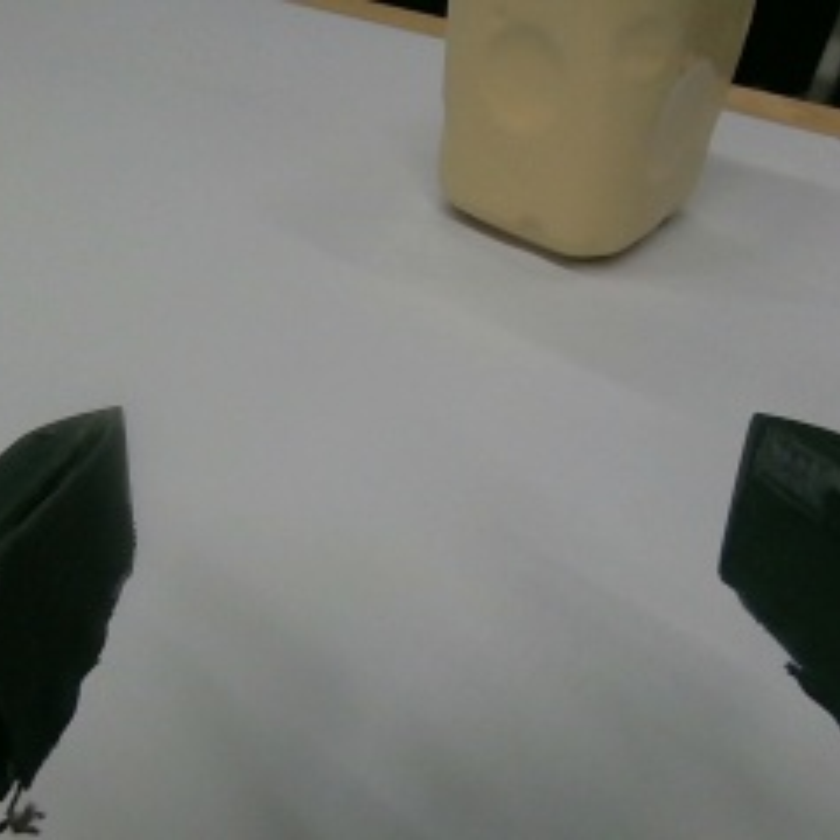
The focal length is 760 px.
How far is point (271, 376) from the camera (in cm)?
23.6
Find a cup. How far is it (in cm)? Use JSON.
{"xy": [589, 110], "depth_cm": 23.5}
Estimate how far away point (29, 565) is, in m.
0.07
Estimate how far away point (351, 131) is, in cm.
36.8
